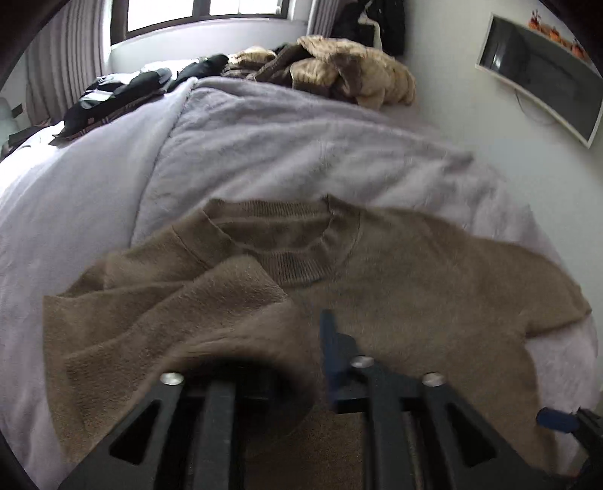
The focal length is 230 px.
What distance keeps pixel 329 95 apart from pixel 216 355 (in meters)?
0.596

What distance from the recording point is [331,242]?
0.680 feet

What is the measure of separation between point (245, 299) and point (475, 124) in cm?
147.4

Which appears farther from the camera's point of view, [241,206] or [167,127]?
[167,127]

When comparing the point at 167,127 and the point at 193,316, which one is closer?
the point at 193,316

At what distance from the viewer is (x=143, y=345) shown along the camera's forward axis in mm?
115

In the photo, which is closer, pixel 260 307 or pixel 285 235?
pixel 260 307

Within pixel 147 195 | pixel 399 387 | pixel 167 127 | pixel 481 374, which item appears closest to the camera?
pixel 399 387

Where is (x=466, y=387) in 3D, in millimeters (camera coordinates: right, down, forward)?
(128, 102, 128)

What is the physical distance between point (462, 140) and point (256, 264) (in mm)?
1478

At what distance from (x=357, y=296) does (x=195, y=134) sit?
1.122ft

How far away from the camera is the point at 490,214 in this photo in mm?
271

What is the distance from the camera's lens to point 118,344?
0.361 ft

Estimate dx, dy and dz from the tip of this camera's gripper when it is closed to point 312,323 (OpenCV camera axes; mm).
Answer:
(6, 11, 26)

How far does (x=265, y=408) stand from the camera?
6.4 cm

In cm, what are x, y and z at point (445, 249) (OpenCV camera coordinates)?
(15.2, -0.8, 21.7)

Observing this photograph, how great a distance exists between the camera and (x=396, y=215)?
0.759 ft

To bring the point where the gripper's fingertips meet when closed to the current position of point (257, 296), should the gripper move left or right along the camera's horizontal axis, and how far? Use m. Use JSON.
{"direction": "left", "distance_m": 0.031}

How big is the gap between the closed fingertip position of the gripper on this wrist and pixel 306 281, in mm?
50

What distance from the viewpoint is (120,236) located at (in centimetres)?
18.0

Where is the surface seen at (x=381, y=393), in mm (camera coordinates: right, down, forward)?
(24, 42, 60)

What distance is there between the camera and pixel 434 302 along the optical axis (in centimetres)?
17.7

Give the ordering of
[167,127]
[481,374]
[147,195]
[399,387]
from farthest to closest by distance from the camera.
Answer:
[167,127] > [147,195] > [481,374] > [399,387]

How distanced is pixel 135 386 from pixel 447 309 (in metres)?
0.244

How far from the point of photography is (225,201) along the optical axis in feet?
0.648

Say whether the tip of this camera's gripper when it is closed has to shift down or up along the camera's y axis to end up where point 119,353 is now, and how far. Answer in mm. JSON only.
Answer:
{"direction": "down", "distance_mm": 28}

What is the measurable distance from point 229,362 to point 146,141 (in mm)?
384
